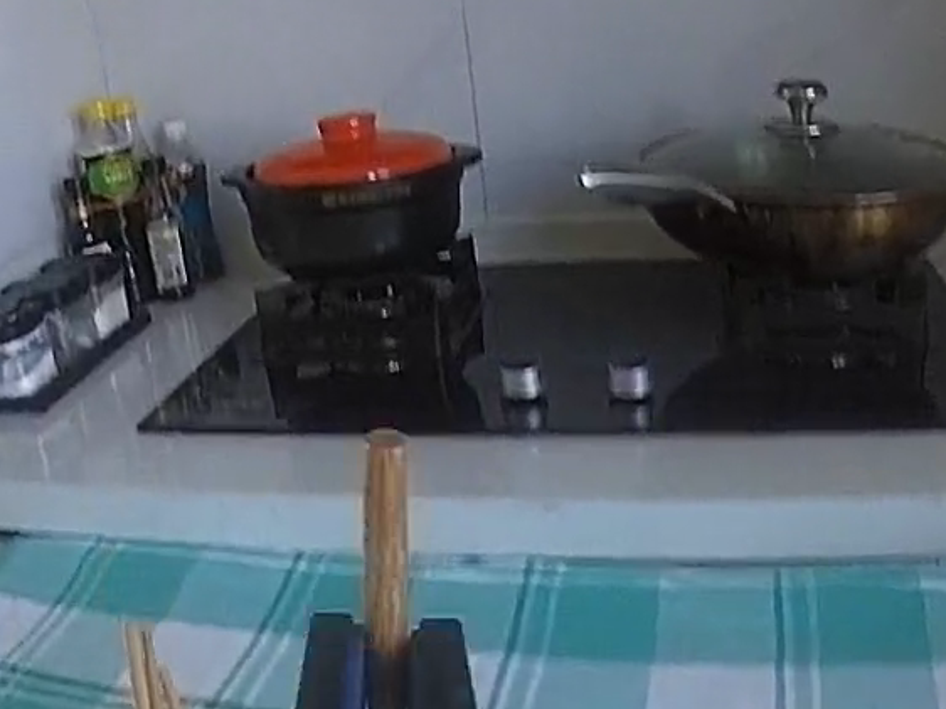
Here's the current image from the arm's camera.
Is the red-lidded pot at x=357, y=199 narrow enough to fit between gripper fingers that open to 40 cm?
Yes
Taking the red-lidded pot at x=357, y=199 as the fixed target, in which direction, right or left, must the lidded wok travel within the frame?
Left
